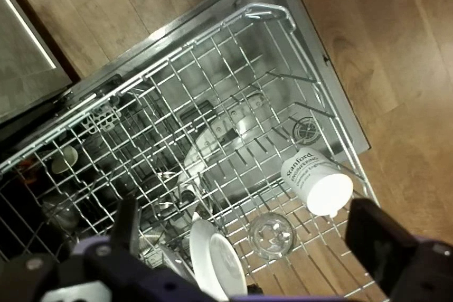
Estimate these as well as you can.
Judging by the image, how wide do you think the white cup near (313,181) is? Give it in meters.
approximately 0.082 meters
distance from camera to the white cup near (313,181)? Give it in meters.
approximately 0.621 meters
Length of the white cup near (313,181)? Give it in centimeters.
approximately 11.9 centimeters
